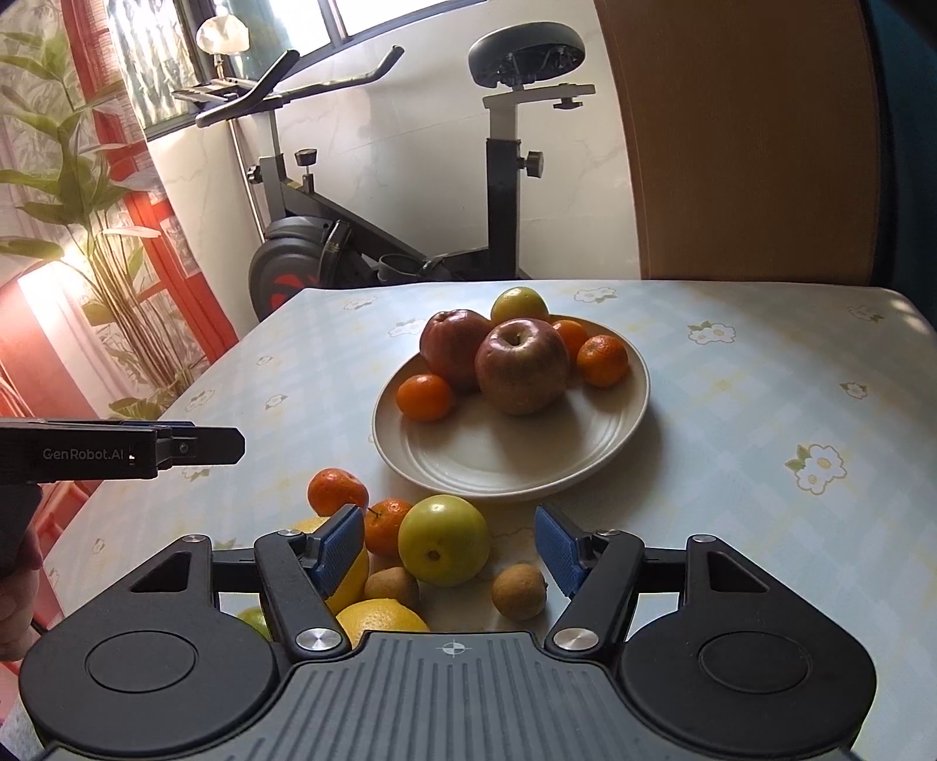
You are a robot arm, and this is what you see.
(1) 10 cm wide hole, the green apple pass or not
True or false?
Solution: True.
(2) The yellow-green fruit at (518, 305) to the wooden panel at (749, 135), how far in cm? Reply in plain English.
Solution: I'd say 32.1 cm.
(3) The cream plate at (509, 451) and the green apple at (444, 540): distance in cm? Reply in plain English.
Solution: Best guess: 9.9 cm.
